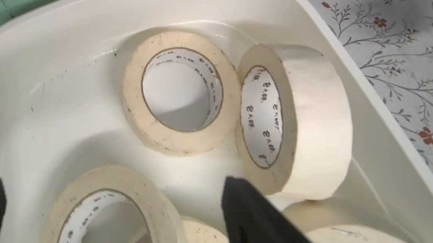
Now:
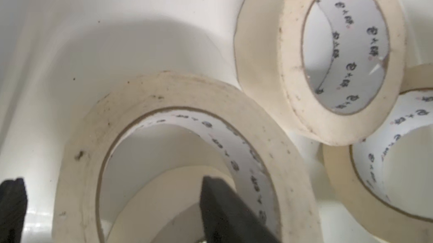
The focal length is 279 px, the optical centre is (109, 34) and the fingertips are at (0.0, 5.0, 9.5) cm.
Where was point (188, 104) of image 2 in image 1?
[88, 192]
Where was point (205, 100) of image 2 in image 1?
[96, 183]
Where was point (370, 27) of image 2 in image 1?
[199, 59]
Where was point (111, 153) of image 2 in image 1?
out of view
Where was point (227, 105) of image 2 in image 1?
[108, 178]
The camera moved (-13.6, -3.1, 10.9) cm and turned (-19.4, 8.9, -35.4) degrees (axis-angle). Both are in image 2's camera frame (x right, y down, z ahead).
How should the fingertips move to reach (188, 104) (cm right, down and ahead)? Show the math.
Match in image 1: (88, 192)
Lens distortion: small
Corrected for the turn = (88, 192) rotated by (19.4, -8.9, 35.4) degrees = (-6, 43)
Shift in x = -6 − 188 = -194 px
Pixels from centre = -6 − 109 = -115 px
Depth = (focal length × move right − pixels from centre × move ahead) ÷ shift = (279 × (-13.6) − (-115) × 10.9) ÷ (-194) = (-3794.4 − (-1253.5)) ÷ (-194) = -2540.9 ÷ (-194) = 13.1 cm
Right of the camera ≈ 3.7 cm
Down from the camera ≈ 3.0 cm
From the fingertips = (right, down, depth) − fingertips = (3.7, 3.0, 13.1) − (0.0, 5.0, 9.5) = (3.7, -2.0, 3.6) cm
Would closing now pinch that exact spot? no
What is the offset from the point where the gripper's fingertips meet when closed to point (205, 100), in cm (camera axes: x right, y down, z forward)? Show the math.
Match in image 1: (96, 183)
Lens distortion: small
Corrected for the turn = (96, 183) rotated by (19.4, -8.9, 35.4) degrees = (5, 41)
Shift in x = 5 − 205 = -200 px
Pixels from centre = 5 − 109 = -104 px
Depth = (focal length × move right − pixels from centre × move ahead) ÷ shift = (279 × (-13.6) − (-104) × 10.9) ÷ (-200) = (-3794.4 − (-1133.6)) ÷ (-200) = -2660.8 ÷ (-200) = 13.3 cm
Right of the camera ≈ 4.6 cm
Down from the camera ≈ 2.9 cm
From the fingertips = (right, down, depth) − fingertips = (4.6, 2.9, 13.3) − (0.0, 5.0, 9.5) = (4.6, -2.1, 3.8) cm
Would closing now pinch that exact spot? no
